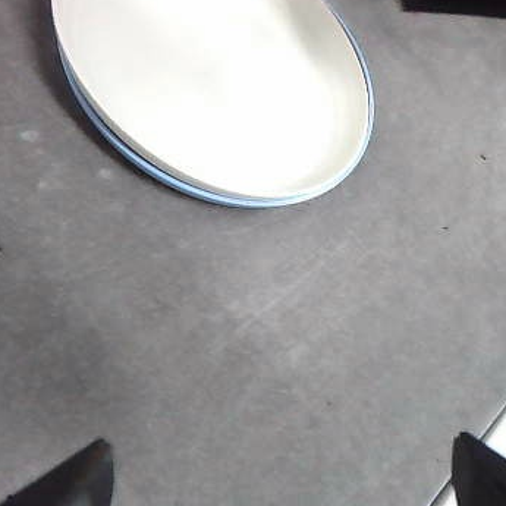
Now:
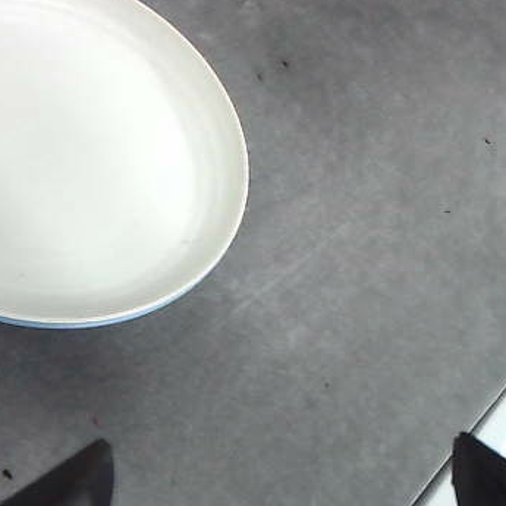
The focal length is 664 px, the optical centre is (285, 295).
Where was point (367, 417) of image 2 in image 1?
[370, 435]
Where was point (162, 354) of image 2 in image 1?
[164, 376]
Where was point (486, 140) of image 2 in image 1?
[482, 156]
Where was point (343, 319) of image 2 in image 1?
[344, 337]
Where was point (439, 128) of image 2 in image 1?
[435, 145]
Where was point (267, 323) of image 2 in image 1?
[268, 343]
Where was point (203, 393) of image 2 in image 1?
[205, 414]
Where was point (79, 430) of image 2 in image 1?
hidden
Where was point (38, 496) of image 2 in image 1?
on the gripper
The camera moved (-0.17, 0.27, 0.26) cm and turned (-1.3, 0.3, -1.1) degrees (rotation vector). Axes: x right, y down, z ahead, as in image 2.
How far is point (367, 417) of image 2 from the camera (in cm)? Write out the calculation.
In image 1: (370, 435)
Lens distortion: small
With the camera's turn undone = (370, 435) rotated by (1.3, -0.3, 1.1) degrees = (364, 421)
Parallax in y = 421 - 417 = 4 px, too small to triangulate
Estimated depth ~ 37.9 cm
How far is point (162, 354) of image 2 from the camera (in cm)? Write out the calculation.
In image 1: (164, 376)
Lens distortion: small
With the camera's turn undone = (164, 376) rotated by (1.3, -0.3, 1.1) degrees = (159, 358)
Parallax in y = 358 - 354 = 4 px, too small to triangulate
Estimated depth ~ 34.4 cm
